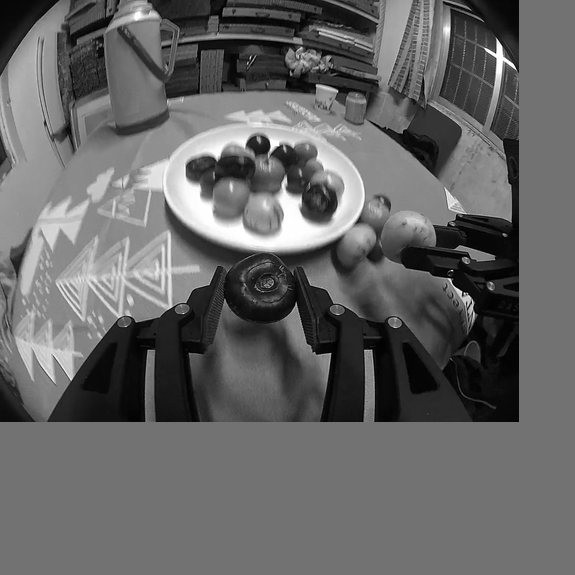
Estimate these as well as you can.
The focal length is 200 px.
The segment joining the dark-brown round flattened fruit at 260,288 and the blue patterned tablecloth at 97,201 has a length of 11.3 inches.
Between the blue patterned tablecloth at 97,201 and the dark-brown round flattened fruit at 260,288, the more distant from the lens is the blue patterned tablecloth.
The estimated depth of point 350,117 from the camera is 20.0 inches.
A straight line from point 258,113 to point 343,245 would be 16.7 inches long.
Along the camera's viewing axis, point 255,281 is 4.2 inches out.
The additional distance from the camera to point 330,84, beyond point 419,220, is 42.8 inches.
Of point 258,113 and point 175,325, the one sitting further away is point 258,113.
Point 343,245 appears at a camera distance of 7.0 inches.
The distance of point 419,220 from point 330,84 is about 61.5 inches.
